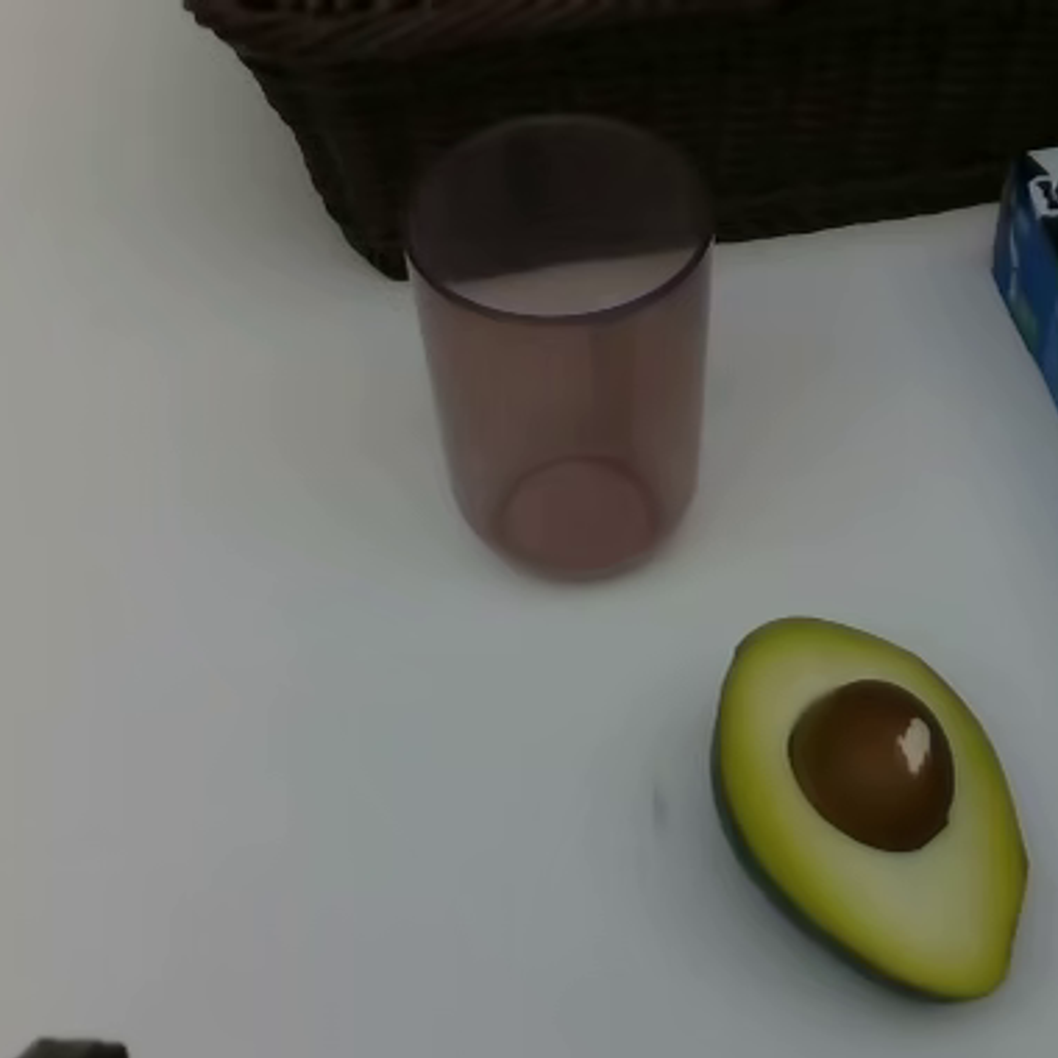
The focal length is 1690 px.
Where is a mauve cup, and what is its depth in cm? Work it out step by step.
Pixel: (563, 229)
Endpoints: (561, 118), (561, 577)
Apparent size = 577 − 118 = 459 px
Actual size ≈ 10.9 cm
Distance from the camera = focal length × actual size / apparent size = 1690 × 10.9 / 459 = 40.1 cm
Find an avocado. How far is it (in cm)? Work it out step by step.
Pixel: (861, 780)
Endpoints: (733, 665), (1012, 944)
Apparent size = √((1012 − 733)² + (944 − 665)²) = 395 px
Actual size ≈ 8.2 cm
Distance from the camera = focal length × actual size / apparent size = 1690 × 8.2 / 395 = 35.1 cm
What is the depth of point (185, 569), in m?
0.43
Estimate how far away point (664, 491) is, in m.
0.41
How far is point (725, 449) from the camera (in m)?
0.45
